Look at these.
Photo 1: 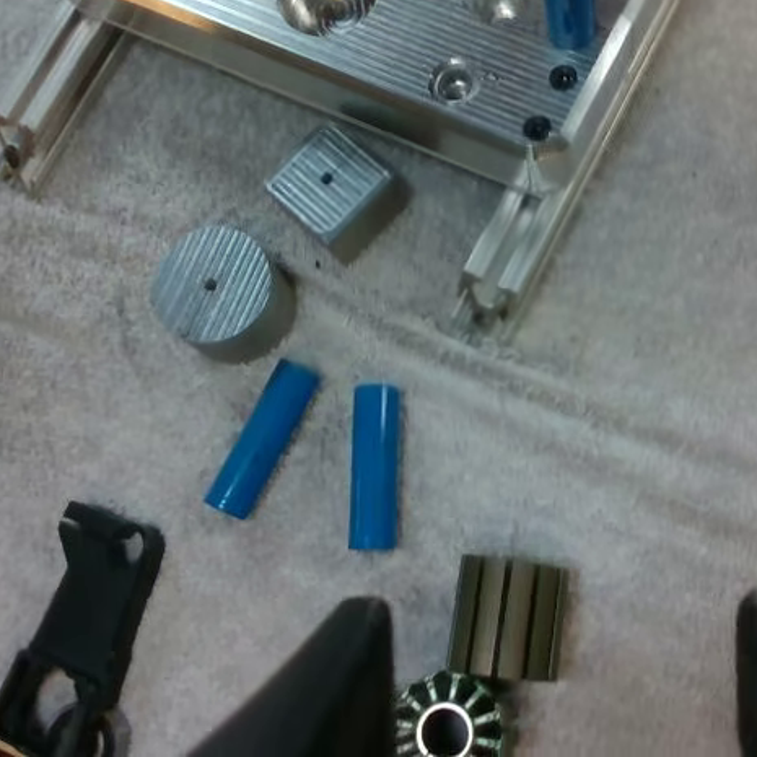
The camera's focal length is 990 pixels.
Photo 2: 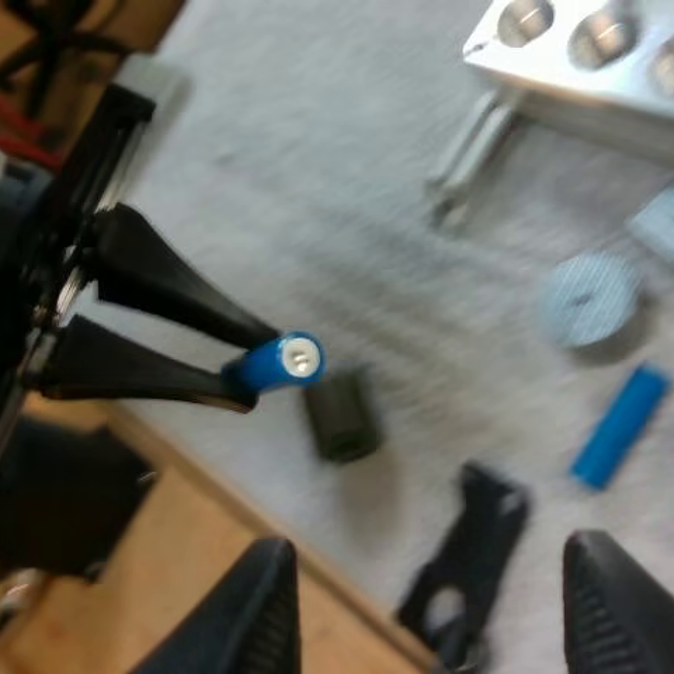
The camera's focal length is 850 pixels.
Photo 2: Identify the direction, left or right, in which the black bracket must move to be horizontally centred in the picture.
left

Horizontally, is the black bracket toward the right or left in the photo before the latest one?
left

